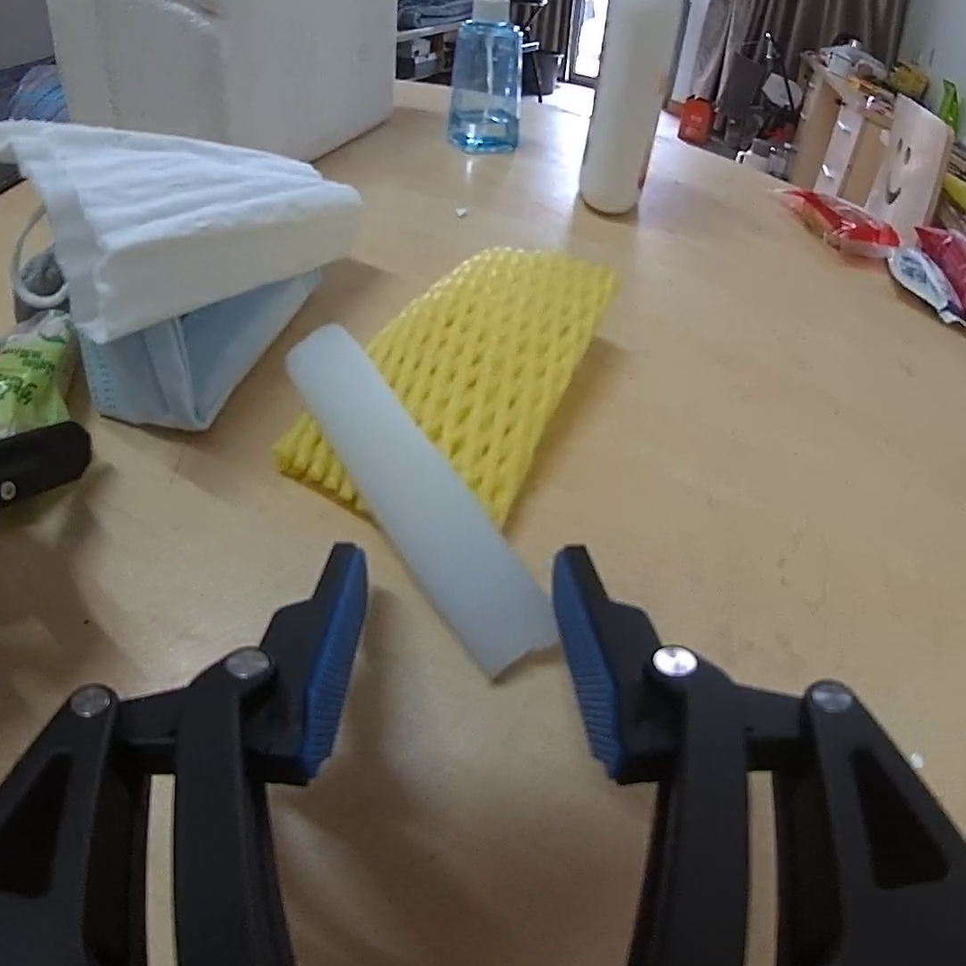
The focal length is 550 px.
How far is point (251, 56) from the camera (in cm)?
21.8
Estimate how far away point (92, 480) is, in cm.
14.7
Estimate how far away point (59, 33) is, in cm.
21.2
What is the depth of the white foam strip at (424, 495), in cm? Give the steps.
Physical size ≈ 2.3 cm
Endpoints: (380, 527), (456, 473)
Size in pixels = √((456 − 380)² + (527 − 473)²) = 93 px
Depth = focal length × physical size ÷ size in pixels = 550 × 2.3 ÷ 93 = 13.6 cm
